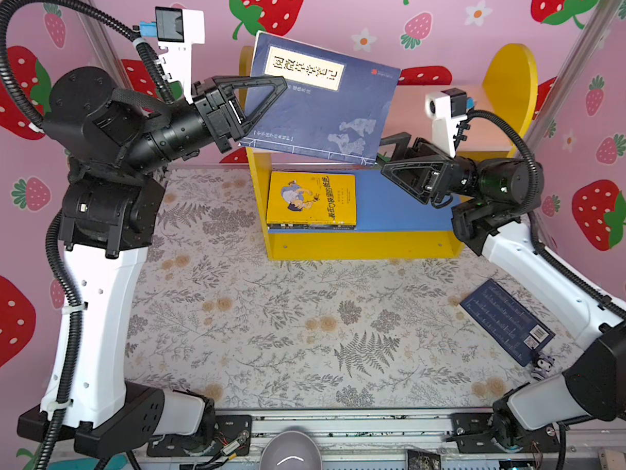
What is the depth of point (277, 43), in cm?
41.2
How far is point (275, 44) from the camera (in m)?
0.412
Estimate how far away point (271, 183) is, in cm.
93.4
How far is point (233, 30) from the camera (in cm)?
94.4
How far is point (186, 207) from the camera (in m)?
1.136
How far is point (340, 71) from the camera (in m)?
0.454
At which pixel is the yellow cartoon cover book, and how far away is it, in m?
(297, 201), 0.908 m
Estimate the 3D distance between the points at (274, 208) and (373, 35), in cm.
50.4
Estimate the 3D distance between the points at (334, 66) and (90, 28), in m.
0.754
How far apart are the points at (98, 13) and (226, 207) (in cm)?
80.4
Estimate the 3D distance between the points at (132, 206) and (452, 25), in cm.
88.0
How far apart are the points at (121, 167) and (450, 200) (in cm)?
48.9
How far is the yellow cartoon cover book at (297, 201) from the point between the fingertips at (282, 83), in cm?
48.7
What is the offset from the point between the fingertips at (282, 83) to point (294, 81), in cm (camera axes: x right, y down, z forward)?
1.3, -0.2, 0.0
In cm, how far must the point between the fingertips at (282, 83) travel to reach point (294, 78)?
1.5
